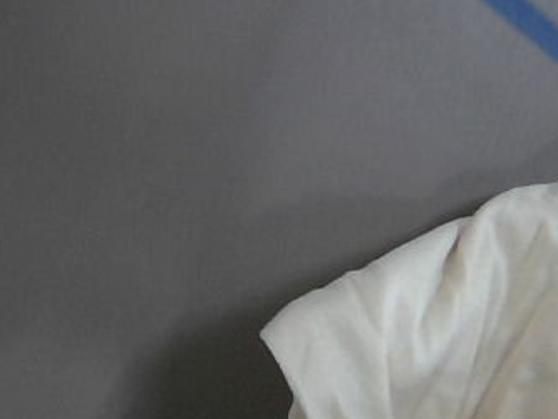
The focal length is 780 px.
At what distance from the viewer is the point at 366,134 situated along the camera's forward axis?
23.1 centimetres

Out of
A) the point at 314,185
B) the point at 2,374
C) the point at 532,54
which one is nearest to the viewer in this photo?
the point at 2,374

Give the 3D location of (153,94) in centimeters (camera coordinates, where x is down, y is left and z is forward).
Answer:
(-3.1, 3.4, 21.2)

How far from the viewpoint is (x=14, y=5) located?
7.90 inches

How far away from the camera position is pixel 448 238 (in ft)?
0.725

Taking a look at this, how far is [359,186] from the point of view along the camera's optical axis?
0.230 metres

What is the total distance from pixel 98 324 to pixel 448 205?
0.109 m

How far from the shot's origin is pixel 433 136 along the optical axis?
0.782 feet

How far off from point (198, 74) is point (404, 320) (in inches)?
3.43

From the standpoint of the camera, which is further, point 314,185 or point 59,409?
point 314,185

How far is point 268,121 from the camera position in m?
0.222

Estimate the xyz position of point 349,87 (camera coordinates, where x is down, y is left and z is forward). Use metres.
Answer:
(-0.036, -0.021, 0.230)

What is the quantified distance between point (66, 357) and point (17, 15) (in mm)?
90

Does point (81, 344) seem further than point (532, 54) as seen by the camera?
No

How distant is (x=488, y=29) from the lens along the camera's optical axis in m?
0.246

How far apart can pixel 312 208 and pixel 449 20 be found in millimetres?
74

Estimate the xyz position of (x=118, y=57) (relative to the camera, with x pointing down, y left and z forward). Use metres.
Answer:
(-0.041, 0.044, 0.209)

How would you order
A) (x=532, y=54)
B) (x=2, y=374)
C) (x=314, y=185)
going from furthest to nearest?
(x=532, y=54) → (x=314, y=185) → (x=2, y=374)

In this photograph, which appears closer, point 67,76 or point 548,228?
point 67,76

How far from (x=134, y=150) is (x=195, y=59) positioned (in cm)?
3.1

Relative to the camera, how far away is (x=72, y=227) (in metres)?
0.204

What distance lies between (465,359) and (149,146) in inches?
4.07

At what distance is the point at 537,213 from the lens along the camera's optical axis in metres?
0.229
